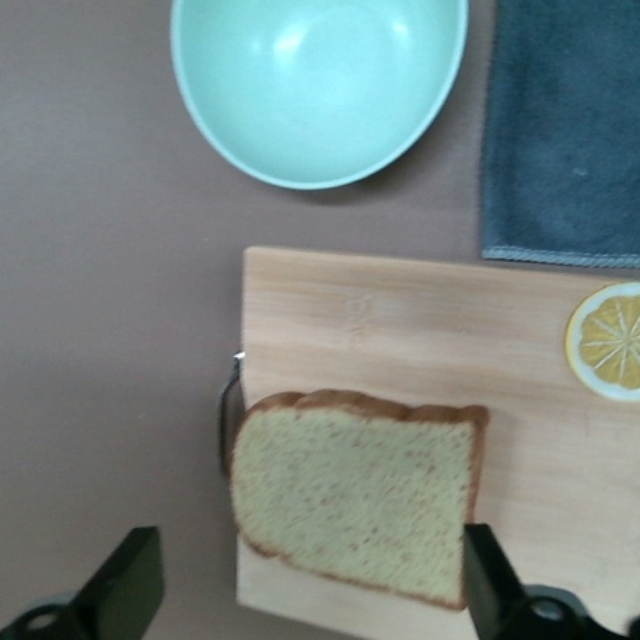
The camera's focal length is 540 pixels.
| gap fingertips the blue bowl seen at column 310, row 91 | 217 mm |
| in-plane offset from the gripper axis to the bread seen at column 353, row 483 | 15 mm to the right and 37 mm down |
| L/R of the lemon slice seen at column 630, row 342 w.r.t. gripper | Right |
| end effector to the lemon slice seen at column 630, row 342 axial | 100 mm |
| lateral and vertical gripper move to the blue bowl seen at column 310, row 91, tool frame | 8 mm to the left and 172 mm up |
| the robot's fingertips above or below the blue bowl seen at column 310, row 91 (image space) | Below |
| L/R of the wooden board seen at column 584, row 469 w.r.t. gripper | Right |
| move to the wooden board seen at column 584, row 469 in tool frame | 135 mm to the right, 22 mm down and 114 mm forward |
